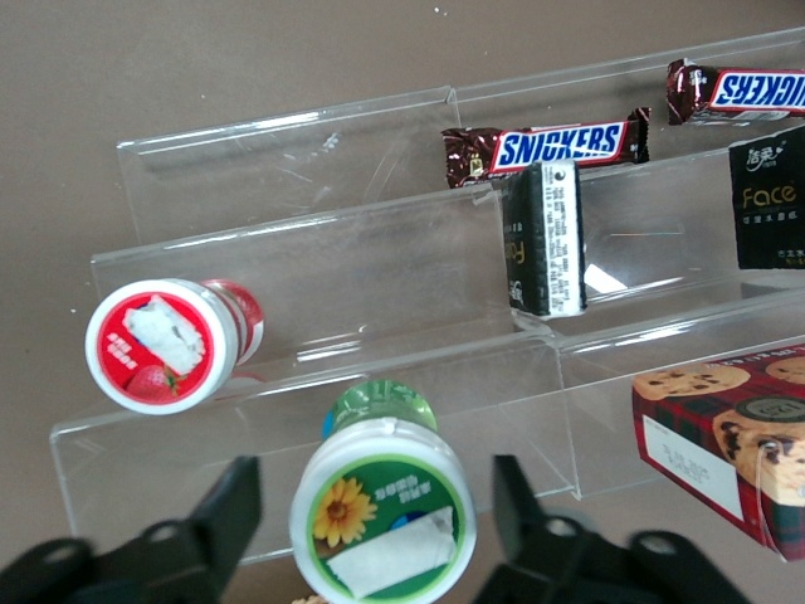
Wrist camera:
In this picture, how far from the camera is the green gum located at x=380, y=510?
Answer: 13.7cm.
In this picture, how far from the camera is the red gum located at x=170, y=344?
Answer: 19.1cm.
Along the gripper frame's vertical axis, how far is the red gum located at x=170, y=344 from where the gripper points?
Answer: 3.2cm up.
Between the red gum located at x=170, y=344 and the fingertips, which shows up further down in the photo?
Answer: The fingertips.
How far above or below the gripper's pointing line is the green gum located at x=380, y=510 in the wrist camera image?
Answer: 0.3cm down.
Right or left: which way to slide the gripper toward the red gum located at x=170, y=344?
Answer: Left.
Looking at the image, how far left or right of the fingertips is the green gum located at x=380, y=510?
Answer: 0.2cm right.
